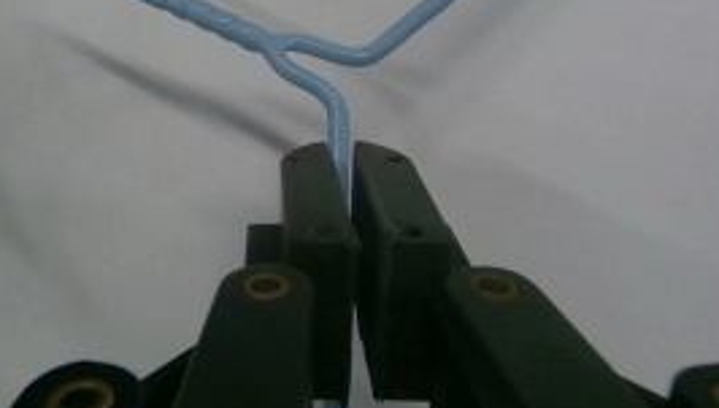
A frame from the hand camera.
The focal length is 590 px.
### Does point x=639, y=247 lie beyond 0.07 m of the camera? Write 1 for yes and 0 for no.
1

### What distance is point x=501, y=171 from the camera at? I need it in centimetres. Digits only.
13.7

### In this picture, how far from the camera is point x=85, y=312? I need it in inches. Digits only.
5.2

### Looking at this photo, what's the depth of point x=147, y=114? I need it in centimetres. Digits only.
15.0

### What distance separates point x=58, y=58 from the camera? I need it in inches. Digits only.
6.2

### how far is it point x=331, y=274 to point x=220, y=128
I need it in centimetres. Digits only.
8.2

